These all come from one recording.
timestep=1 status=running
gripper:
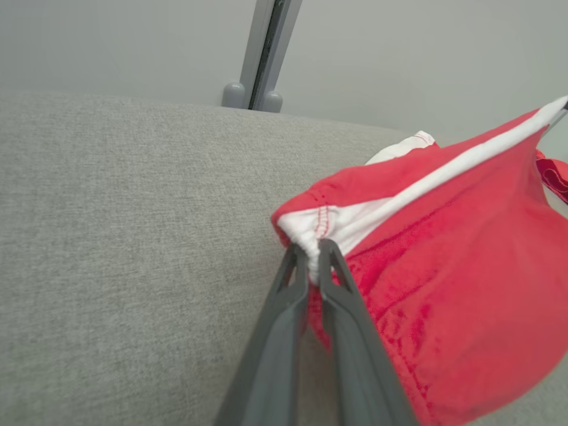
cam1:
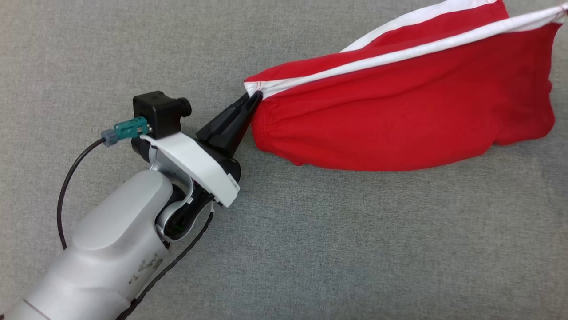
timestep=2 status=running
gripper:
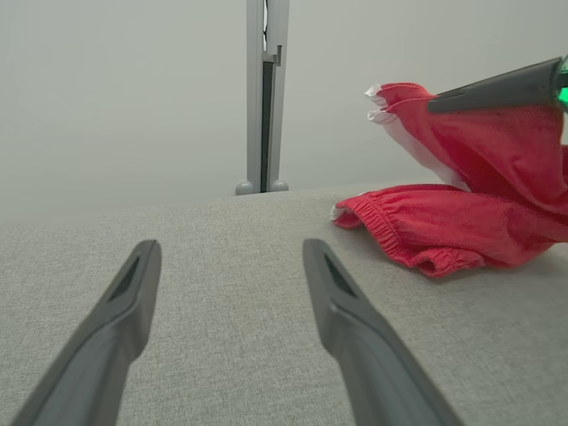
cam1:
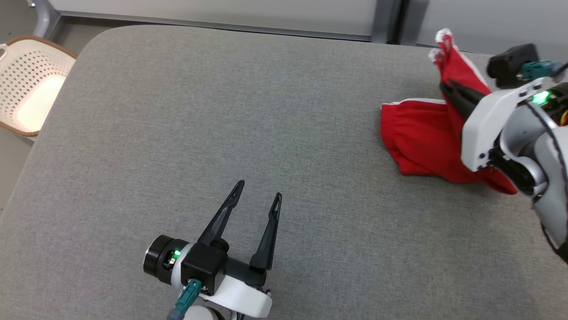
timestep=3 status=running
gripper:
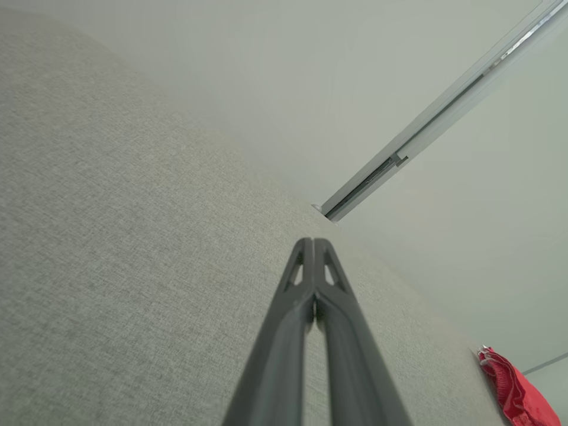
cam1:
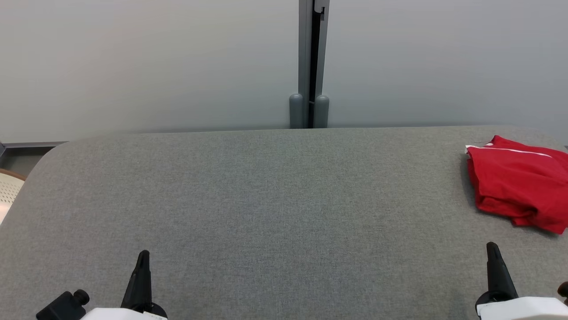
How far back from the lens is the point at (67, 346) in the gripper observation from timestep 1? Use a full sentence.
Along the camera's viewing axis, the point at (67, 346) in the gripper observation from timestep 1 is 11 centimetres out.
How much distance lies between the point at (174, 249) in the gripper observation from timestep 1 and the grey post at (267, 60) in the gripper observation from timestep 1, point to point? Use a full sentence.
The real-world distance between the point at (174, 249) in the gripper observation from timestep 1 and the grey post at (267, 60) in the gripper observation from timestep 1 is approximately 52 centimetres.
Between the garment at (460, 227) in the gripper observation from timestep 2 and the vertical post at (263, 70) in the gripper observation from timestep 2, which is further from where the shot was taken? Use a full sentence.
Comparing the vertical post at (263, 70) in the gripper observation from timestep 2 with the garment at (460, 227) in the gripper observation from timestep 2, the object at greater depth is the vertical post.
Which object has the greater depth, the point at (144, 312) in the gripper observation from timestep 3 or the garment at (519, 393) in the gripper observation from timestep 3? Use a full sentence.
Of the point at (144, 312) in the gripper observation from timestep 3 and the garment at (519, 393) in the gripper observation from timestep 3, the one sitting further away is the garment at (519, 393) in the gripper observation from timestep 3.
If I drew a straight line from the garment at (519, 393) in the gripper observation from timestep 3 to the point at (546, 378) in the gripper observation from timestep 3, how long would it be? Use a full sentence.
The estimated distance from the point at (546, 378) in the gripper observation from timestep 3 to the garment at (519, 393) in the gripper observation from timestep 3 is 94 centimetres.
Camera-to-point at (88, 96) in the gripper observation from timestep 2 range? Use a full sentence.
The camera is separated from the point at (88, 96) in the gripper observation from timestep 2 by 60 centimetres.
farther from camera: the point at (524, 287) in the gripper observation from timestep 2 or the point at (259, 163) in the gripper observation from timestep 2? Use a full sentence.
Measured from the camera, the farther of the point at (524, 287) in the gripper observation from timestep 2 and the point at (259, 163) in the gripper observation from timestep 2 is the point at (259, 163) in the gripper observation from timestep 2.
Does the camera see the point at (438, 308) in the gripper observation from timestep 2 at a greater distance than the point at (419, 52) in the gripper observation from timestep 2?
No.
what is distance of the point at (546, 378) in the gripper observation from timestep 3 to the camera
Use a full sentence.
The point at (546, 378) in the gripper observation from timestep 3 appears at a camera distance of 96 centimetres.
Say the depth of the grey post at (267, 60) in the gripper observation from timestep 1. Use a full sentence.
From the lens, the grey post at (267, 60) in the gripper observation from timestep 1 is about 57 centimetres away.
